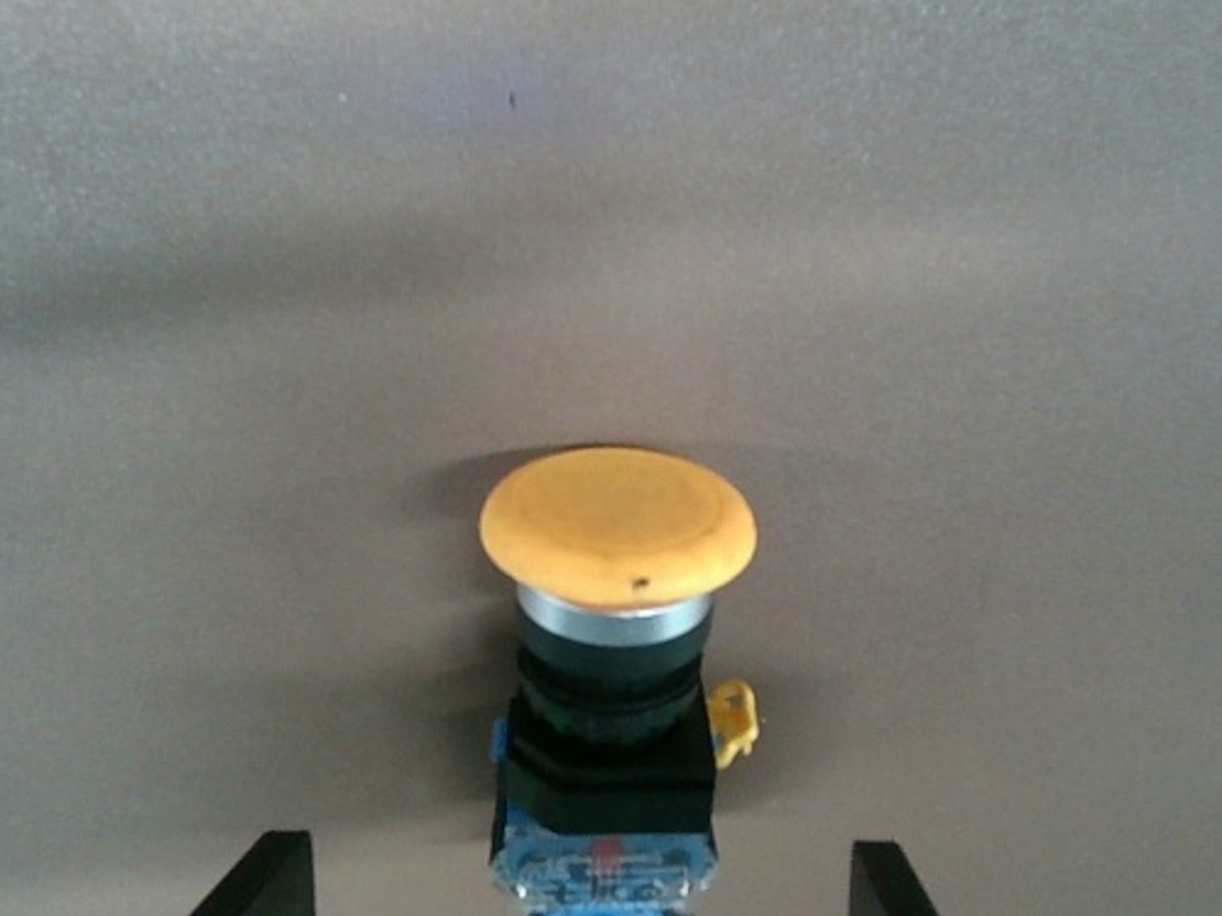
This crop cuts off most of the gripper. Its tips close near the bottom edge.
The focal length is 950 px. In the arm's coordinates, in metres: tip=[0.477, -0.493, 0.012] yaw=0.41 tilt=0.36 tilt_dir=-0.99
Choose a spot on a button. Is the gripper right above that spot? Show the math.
Button: pixel (613, 672)
Spot straight below the gripper: (582, 896)
Offset right in the image ≈ 0.007 m
Offset up in the image ≈ 0.051 m
Image right, in the arm's axes = (cos(yaw), sin(yaw)) = (cos(0.41), sin(0.41)) = (0.917, 0.399)
Image up, in the arm's axes = (-sin(yaw), cos(yaw)) = (-0.399, 0.917)
Move = offset right × image right + offset up × image up = 0.007 × (0.917, 0.399) + 0.051 × (-0.399, 0.917) = (-0.014, 0.050) m
Goal = tip + move = (0.477, -0.493) + (-0.014, 0.050) = (0.463, -0.443) m
Length of the move = √((-0.014)² + 0.050²) = 0.052 m
Lined up (within 0.02 m)? 0.052 ≥ 0.02, so no
